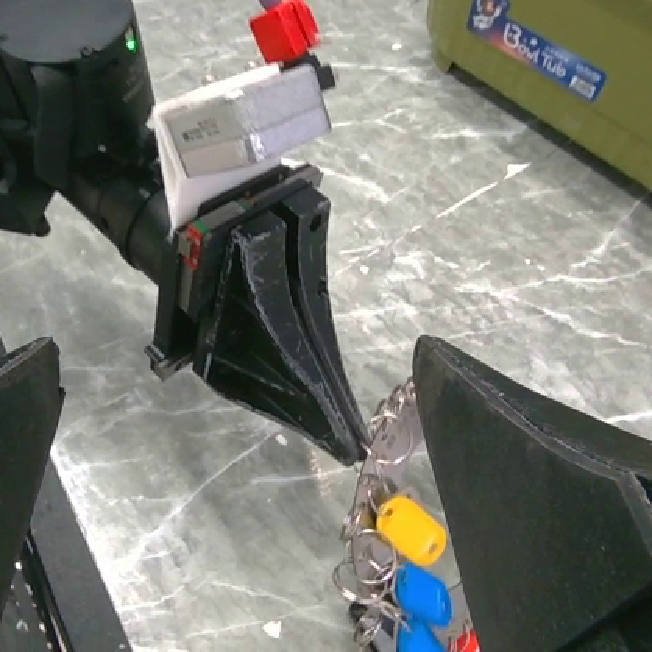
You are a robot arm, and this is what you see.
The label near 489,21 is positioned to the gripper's right.
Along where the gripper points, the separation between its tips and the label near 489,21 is 37.7 cm.
